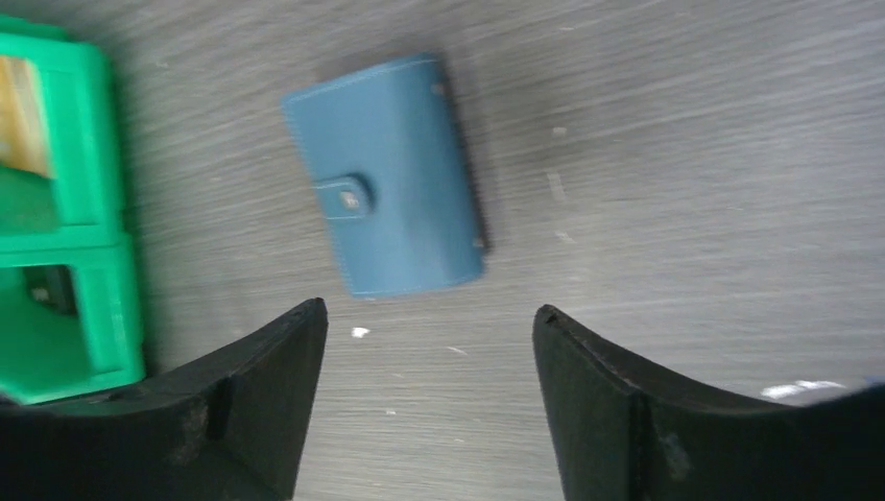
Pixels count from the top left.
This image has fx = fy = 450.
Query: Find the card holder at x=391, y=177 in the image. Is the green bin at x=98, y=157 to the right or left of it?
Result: Left.
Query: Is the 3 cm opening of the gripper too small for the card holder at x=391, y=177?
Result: Yes.
